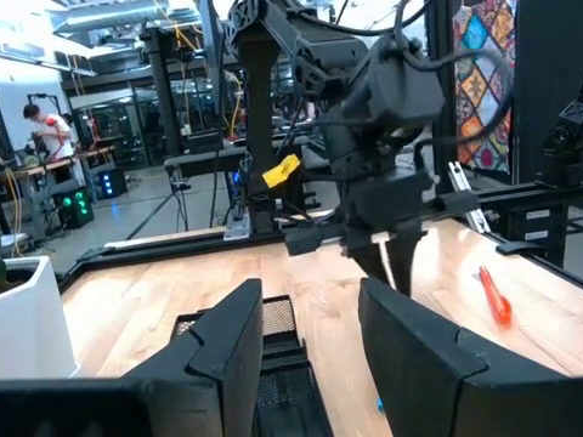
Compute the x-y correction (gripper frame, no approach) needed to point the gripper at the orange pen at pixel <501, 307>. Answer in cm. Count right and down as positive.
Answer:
[24.0, 17.7]
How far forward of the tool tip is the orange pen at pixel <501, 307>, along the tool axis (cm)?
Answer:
27.3
